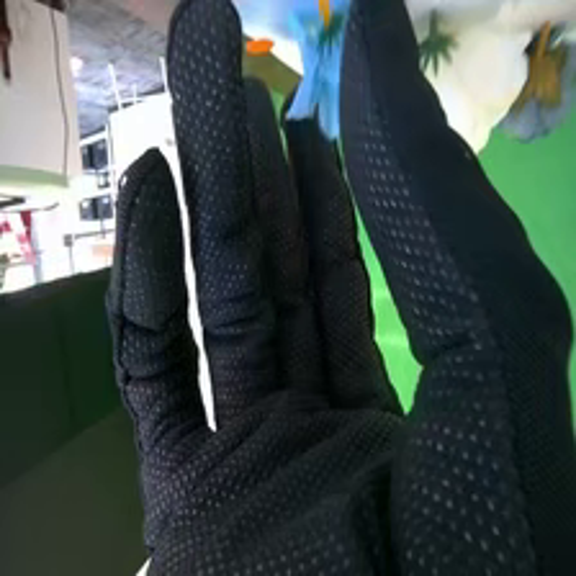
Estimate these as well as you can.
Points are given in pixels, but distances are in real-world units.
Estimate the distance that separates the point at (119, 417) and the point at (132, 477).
78 mm
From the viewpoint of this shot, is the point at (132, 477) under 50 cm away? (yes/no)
no
